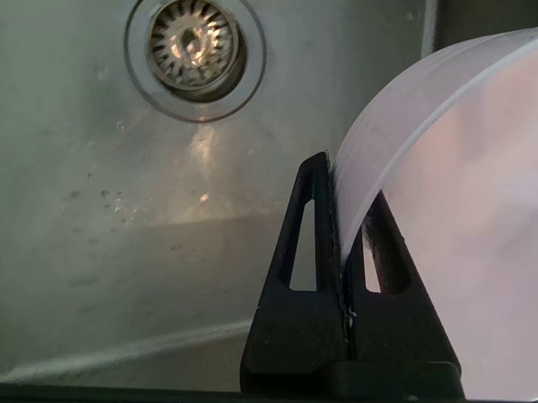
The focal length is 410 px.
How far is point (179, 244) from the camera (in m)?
0.376
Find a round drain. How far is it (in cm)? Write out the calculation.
Position in the image: (195, 35)
Opposite edges: (146, 97), (242, 1)
Size in the image = sqrt((242 - 146)^2 + (97 - 1)^2) = 136 px
Physical size: about 12.0 cm
Distance from the camera = focal length * physical size / size in the image = 410 * 12.0 / 136 = 36.2 cm
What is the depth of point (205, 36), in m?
0.355
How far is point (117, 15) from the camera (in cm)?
32.7
